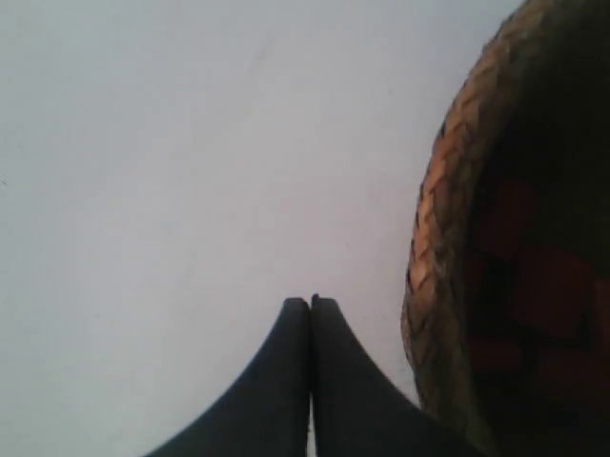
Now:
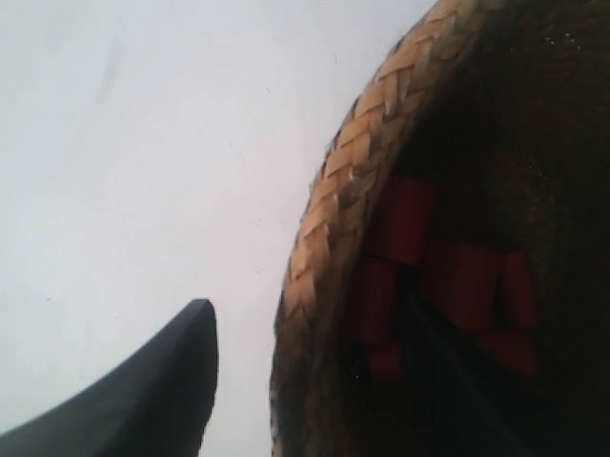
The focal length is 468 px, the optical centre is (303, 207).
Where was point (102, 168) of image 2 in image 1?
[235, 128]
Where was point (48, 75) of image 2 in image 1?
[210, 46]
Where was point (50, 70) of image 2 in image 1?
[212, 43]
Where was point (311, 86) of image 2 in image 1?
[430, 93]
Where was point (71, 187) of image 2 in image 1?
[206, 138]
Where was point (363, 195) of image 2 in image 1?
[527, 54]
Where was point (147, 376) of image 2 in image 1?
on the gripper
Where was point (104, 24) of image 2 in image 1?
[264, 14]
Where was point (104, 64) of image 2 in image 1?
[256, 45]
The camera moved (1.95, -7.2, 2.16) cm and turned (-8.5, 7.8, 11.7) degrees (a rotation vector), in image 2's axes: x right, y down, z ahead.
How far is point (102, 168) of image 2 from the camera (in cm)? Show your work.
Match in image 1: (235, 128)
Lens distortion: small
With the camera's turn undone = (235, 128) rotated by (8.5, -7.8, -11.7) degrees = (142, 74)
Disparity in y = 74 - 168 = -94 px
Pixels from centre = 74 - 207 = -133 px
Depth = (focal length * move down - pixels from centre * move ahead) / disparity = (468 * (-7.2) - (-133) * 2.16) / (-94) = (-3369.6 - (-287.28)) / (-94) = -3082.32 / (-94) = 32.8 cm
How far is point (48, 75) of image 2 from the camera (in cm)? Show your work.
Match in image 1: (210, 46)
Lens distortion: small
With the camera's turn undone = (210, 46) rotated by (8.5, -7.8, -11.7) degrees = (91, -13)
Disparity in y = -13 - 75 = -88 px
Pixels from centre = -13 - 207 = -220 px
Depth = (focal length * move down - pixels from centre * move ahead) / disparity = (468 * (-7.2) - (-220) * 2.16) / (-88) = (-3369.6 - (-475.2)) / (-88) = -2894.4 / (-88) = 32.9 cm
